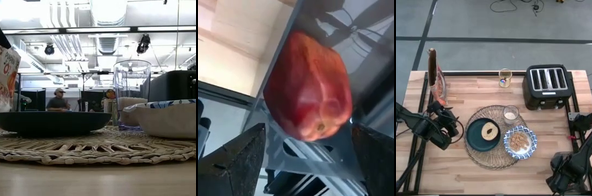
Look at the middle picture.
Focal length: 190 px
How far is the dark-red fruit seen at column 310, row 87 from the end of the gripper fingers in m? Tell me briefly.
Answer: My estimate: 0.031m.
